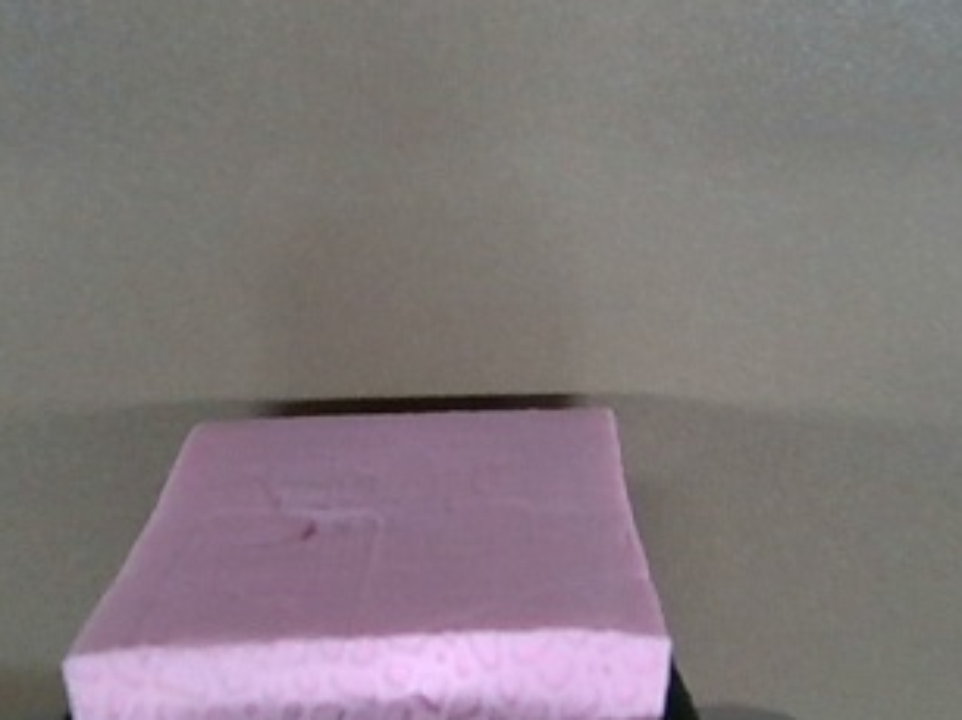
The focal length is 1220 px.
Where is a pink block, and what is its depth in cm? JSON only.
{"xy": [368, 665], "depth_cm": 11.4}
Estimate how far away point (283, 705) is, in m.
0.11
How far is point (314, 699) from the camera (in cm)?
11.4
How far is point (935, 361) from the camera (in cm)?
18.3
